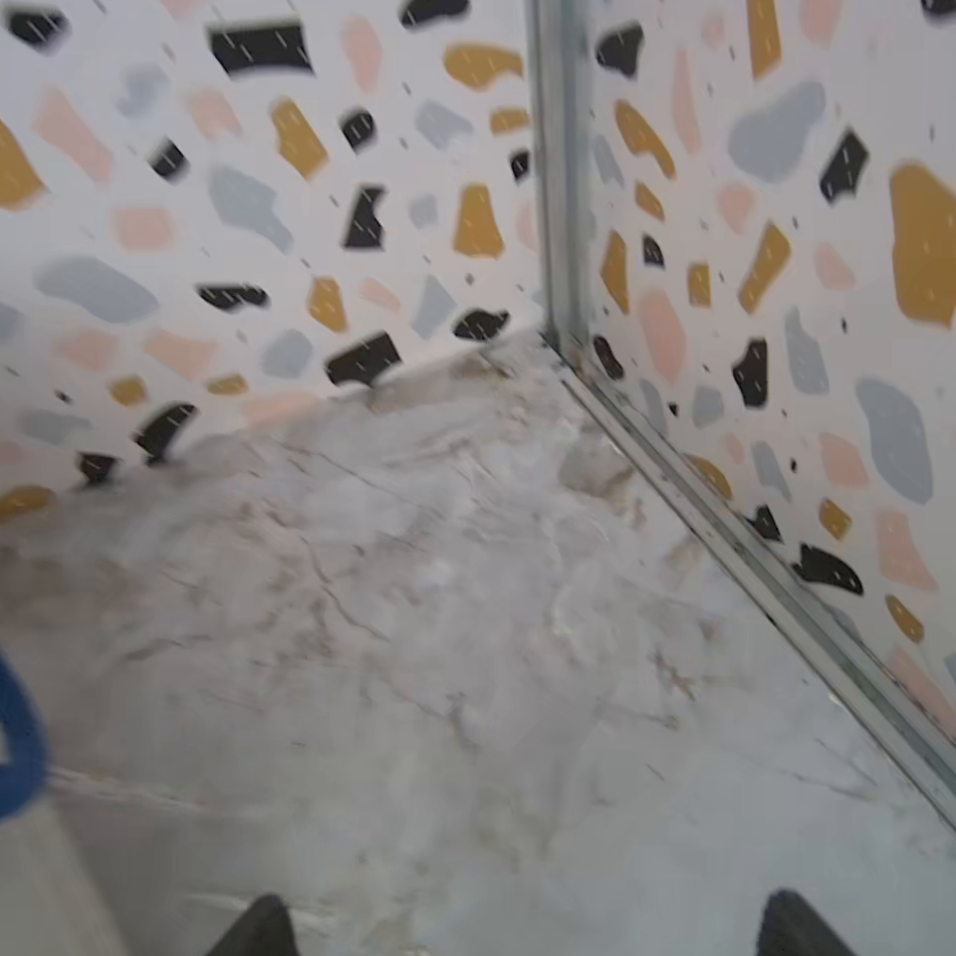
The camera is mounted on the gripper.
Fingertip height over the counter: 0.187m
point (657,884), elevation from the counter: 0.000m
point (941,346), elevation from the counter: 0.119m
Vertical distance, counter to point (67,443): 0.016m
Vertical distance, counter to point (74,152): 0.170m
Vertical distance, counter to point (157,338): 0.064m
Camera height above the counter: 0.291m
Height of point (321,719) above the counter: 0.000m
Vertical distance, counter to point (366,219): 0.097m
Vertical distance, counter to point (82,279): 0.110m
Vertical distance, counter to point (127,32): 0.214m
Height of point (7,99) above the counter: 0.198m
